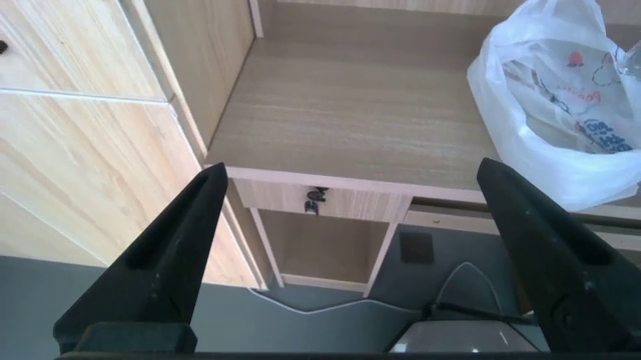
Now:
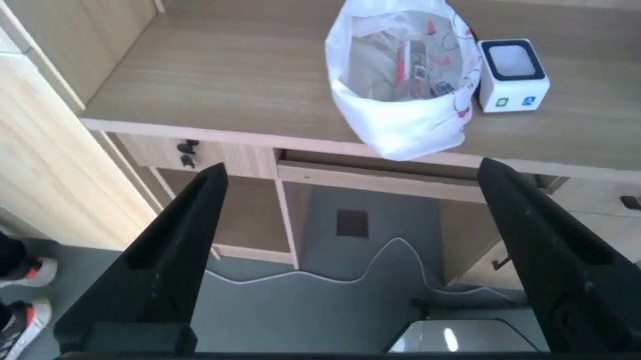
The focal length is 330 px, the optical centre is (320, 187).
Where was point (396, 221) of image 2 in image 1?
[462, 244]
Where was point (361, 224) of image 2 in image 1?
[426, 248]
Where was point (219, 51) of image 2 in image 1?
[335, 83]
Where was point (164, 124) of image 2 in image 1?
[302, 172]
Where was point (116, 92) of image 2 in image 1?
[236, 133]
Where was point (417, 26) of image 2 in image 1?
[555, 56]
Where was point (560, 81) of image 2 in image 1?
out of view
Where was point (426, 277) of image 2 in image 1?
[501, 305]
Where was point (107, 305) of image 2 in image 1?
on the gripper
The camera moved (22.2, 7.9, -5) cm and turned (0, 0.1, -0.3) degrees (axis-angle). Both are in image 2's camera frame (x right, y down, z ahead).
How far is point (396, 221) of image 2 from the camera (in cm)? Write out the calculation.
In image 1: (462, 244)
Lens distortion: small
With the camera's turn undone = (462, 244) rotated by (0, -0.1, 0.3) degrees = (461, 245)
Shift in x = 461 − 396 = 65 px
Pixels from centre = 461 − 320 = 141 px
Depth = (focal length × move right − pixels from centre × move ahead) / shift = (330 × 22.2 − 141 × (-5)) / 65 = (7326 − (-705)) / 65 = 8031 / 65 = 123.6 cm
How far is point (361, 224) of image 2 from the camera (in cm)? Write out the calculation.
In image 1: (426, 248)
Lens distortion: small
With the camera's turn undone = (426, 248) rotated by (0, -0.1, 0.3) degrees = (425, 249)
Shift in x = 425 − 361 = 64 px
Pixels from centre = 425 − 320 = 105 px
Depth = (focal length × move right − pixels from centre × move ahead) / shift = (330 × 22.2 − 105 × (-5)) / 64 = (7326 − (-525)) / 64 = 7851 / 64 = 122.7 cm
